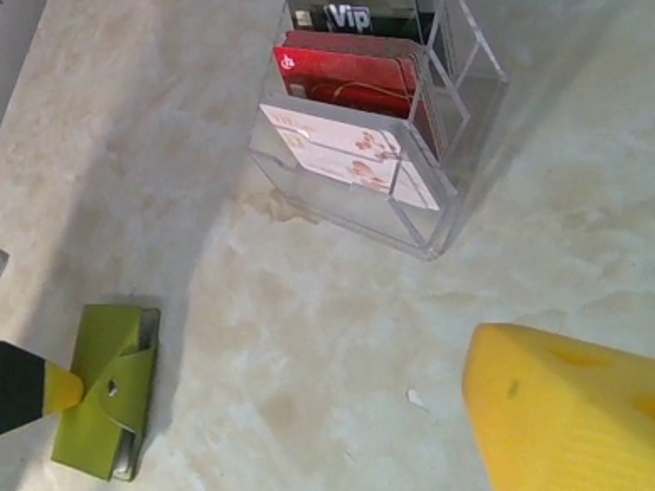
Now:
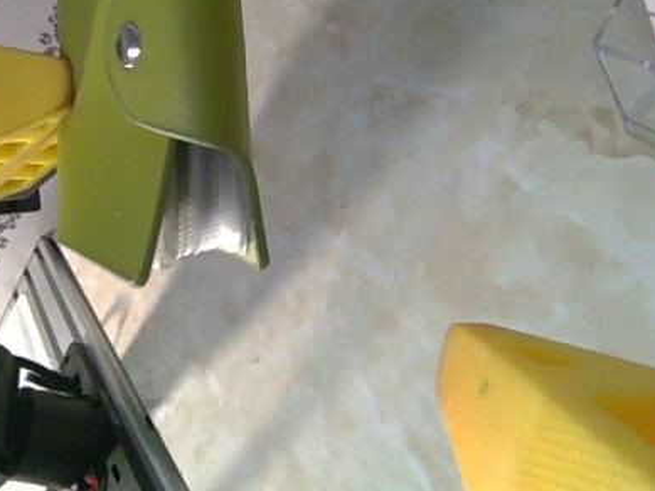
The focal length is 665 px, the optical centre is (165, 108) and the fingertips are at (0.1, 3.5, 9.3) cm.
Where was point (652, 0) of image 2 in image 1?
[271, 118]
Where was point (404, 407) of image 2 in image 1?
[183, 437]
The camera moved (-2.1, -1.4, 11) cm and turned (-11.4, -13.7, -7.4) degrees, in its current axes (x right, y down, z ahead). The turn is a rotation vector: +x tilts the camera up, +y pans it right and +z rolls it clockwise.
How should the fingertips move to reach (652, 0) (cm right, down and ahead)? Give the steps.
Same point in image 1: (271, 118)
Lens distortion: small
With the camera's turn undone = (271, 118) rotated by (11.4, 13.7, 7.4) degrees = (454, 6)
Shift in x = 454 - 652 = -198 px
Pixels from centre = 454 - 165 = 289 px
Depth = (focal length * move right - pixels from centre * move ahead) / shift = (665 * (-2.1) - 289 * 11) / (-198) = (-1396.5 - 3179) / (-198) = -4575.5 / (-198) = 23.1 cm
Right of the camera ≈ 17.2 cm
Down from the camera ≈ -3.8 cm
From the fingertips = (right, down, depth) - fingertips = (17.2, -3.8, 23.1) - (0.1, 3.5, 9.3) = (17.1, -7.3, 13.8) cm
Between the fingers? no
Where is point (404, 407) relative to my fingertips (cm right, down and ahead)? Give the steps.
Same point in image 1: (183, 437)
Lens distortion: small
With the camera's turn undone = (183, 437) rotated by (11.4, 13.7, 7.4) degrees = (306, 301)
Shift in y = 301 - 407 = -106 px
Pixels from centre = 301 - 108 = 193 px
Depth = (focal length * move down - pixels from centre * move ahead) / shift = (665 * (-1.4) - 193 * 11) / (-106) = (-931 - 2123) / (-106) = -3054 / (-106) = 28.8 cm
Right of the camera ≈ 10.5 cm
Down from the camera ≈ 13.1 cm
From the fingertips = (right, down, depth) - fingertips = (10.5, 13.1, 28.8) - (0.1, 3.5, 9.3) = (10.4, 9.6, 19.5) cm
Between the fingers? no
